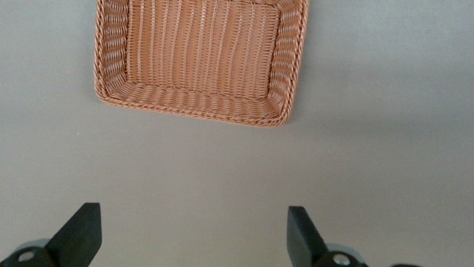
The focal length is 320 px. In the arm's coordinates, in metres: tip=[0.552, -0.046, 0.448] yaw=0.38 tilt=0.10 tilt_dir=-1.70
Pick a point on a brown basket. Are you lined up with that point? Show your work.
Brown basket: at (196, 42)
Where the gripper would land: (220, 96)
Error right in the image ~ -0.040 m
Error up in the image ~ 0.099 m
Image right, in the arm's axes = (cos(yaw), sin(yaw)) = (cos(0.38), sin(0.38)) = (0.929, 0.371)
Image up, in the arm's axes = (-sin(yaw), cos(yaw)) = (-0.371, 0.929)
Move = error right * image right + error up * image up = -0.040 * (0.929, 0.371) + 0.099 * (-0.371, 0.929) = (-0.074, 0.077) m
New position = tip + move = (0.552, -0.046) + (-0.074, 0.077) = (0.478, 0.031) m
Distance to move = sqrt((-0.074)**2 + 0.077**2) = 0.107 m
Lined up (within 0.02 m)? 0.107 >= 0.02, so no
